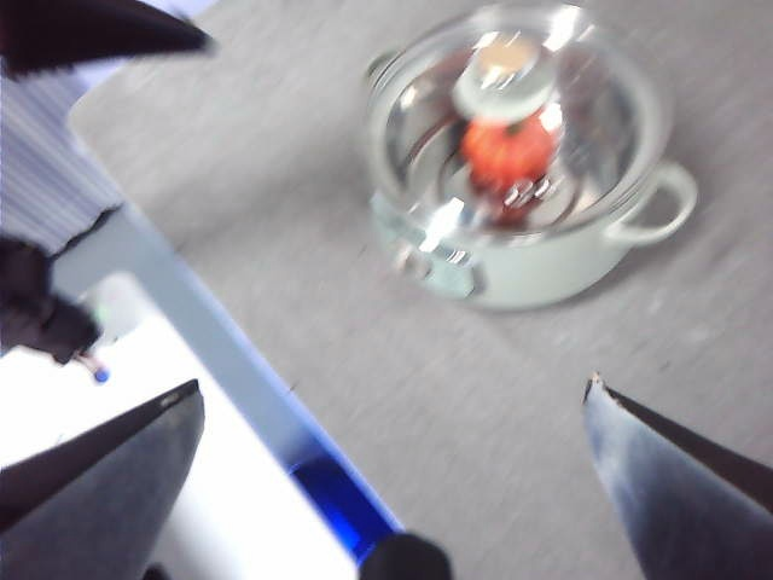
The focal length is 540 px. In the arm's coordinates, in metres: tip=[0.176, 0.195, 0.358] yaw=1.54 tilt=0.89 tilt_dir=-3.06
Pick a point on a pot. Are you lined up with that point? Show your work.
Pot: at (544, 272)
Spot straight below the gripper: (451, 532)
Offset right in the image ≈ 0.084 m
Offset up in the image ≈ 0.177 m
Image right, in the arm's axes = (cos(yaw), sin(yaw)) = (cos(1.54), sin(1.54)) = (0.031, 1.000)
Image up, in the arm's axes = (-sin(yaw), cos(yaw)) = (-1.000, 0.031)
Move = offset right × image right + offset up × image up = 0.084 × (0.031, 1.000) + 0.177 × (-1.000, 0.031) = (-0.174, 0.089) m
New position = tip + move = (0.176, 0.195) + (-0.174, 0.089) = (0.002, 0.284) m
Length of the move = √((-0.174)² + 0.089²) = 0.195 m
Lined up (within 0.02 m)? 0.195 ≥ 0.02, so no
